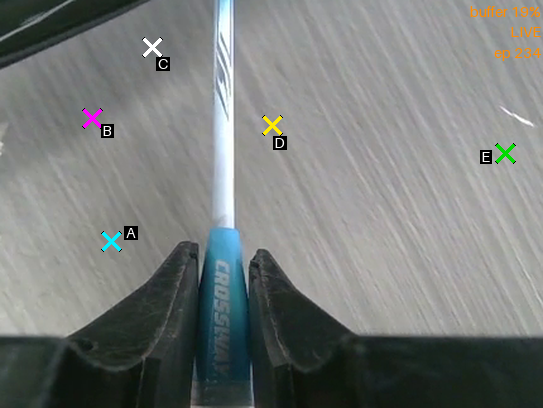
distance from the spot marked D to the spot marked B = 9.1 cm
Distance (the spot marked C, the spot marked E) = 21.3 cm
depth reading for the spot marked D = 26.1 cm
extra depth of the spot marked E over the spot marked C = 5.9 cm
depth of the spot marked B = 23.4 cm
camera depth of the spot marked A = 23.3 cm
